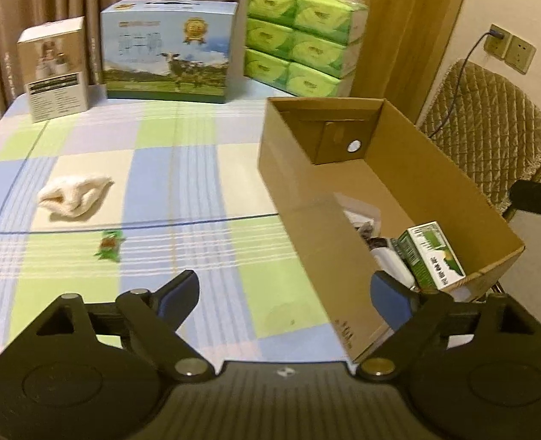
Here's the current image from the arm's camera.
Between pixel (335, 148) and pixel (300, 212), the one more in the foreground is pixel (300, 212).
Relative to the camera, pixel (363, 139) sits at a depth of 0.54 meters.
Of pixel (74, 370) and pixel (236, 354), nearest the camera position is pixel (74, 370).
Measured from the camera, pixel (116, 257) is 0.36 meters away.
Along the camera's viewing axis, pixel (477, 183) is 0.74 meters out.
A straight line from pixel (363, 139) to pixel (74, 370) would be 0.55 meters long.
